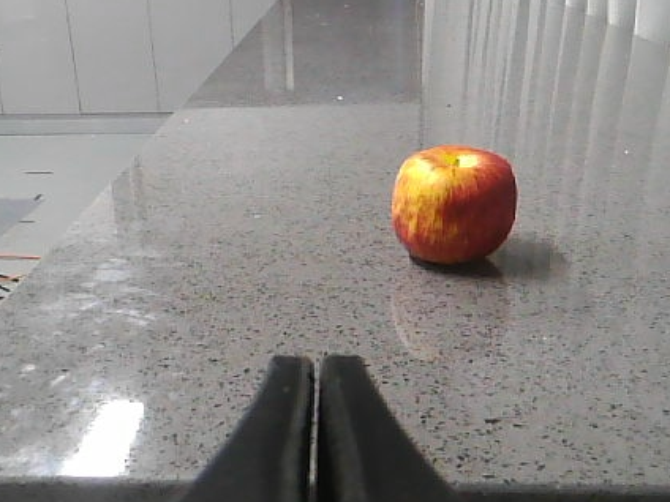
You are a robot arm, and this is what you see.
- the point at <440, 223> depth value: 17.1 inches
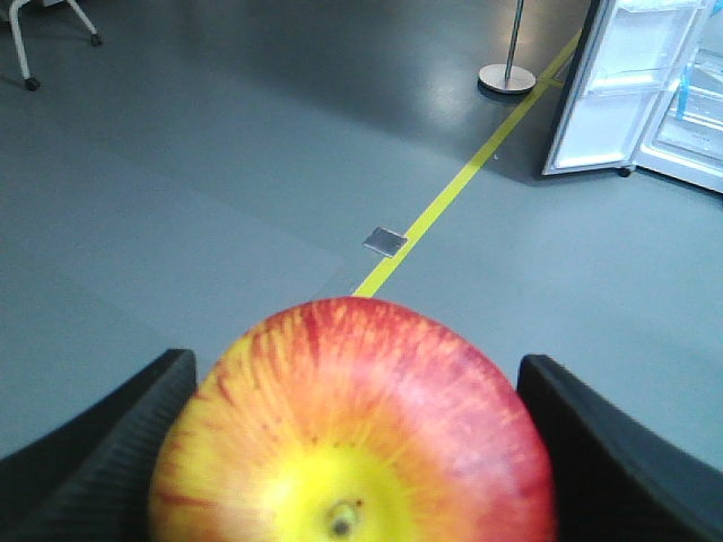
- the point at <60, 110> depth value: 93.7 inches
